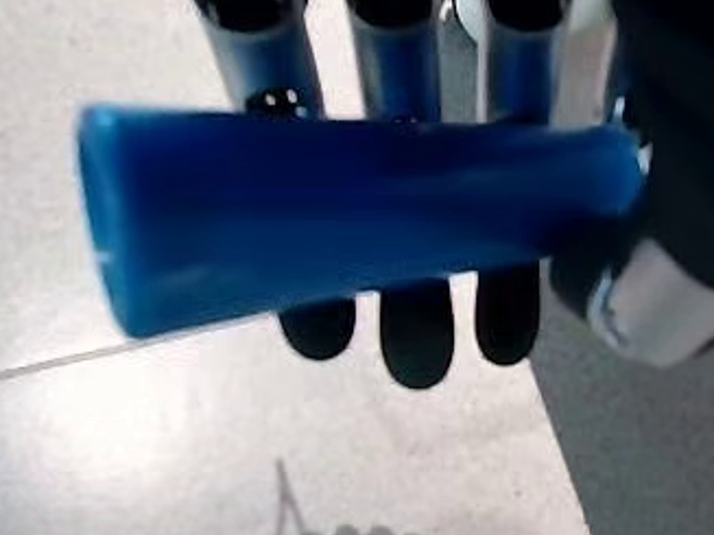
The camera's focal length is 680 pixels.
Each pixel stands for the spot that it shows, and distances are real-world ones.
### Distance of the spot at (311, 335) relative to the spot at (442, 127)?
4.6 cm

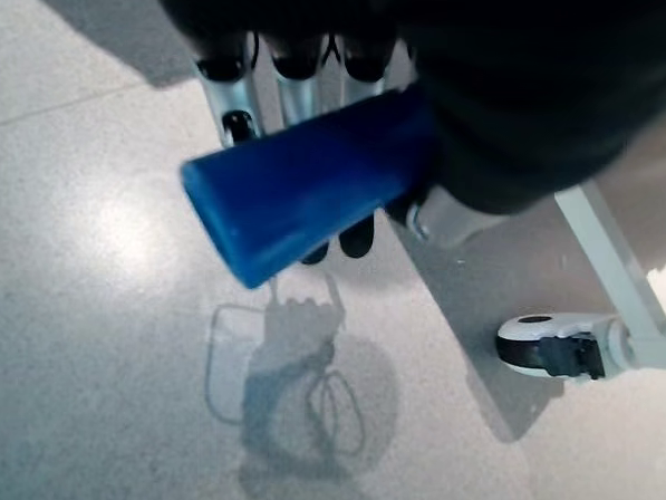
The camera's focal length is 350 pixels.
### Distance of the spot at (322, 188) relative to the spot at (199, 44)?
4.5 cm

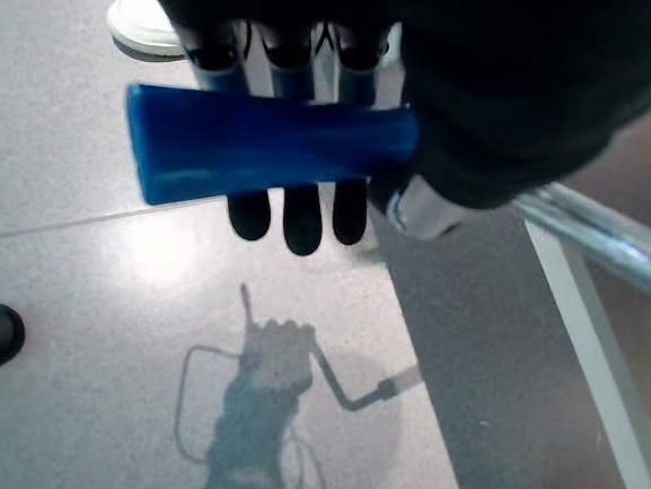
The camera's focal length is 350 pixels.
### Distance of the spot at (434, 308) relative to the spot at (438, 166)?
44.5 cm

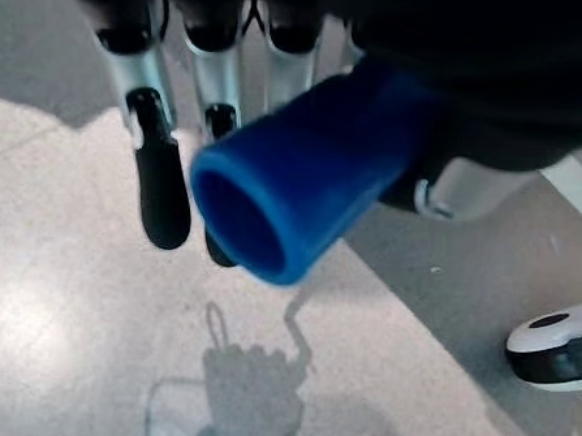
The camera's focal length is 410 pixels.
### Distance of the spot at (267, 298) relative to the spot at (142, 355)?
12.9 cm

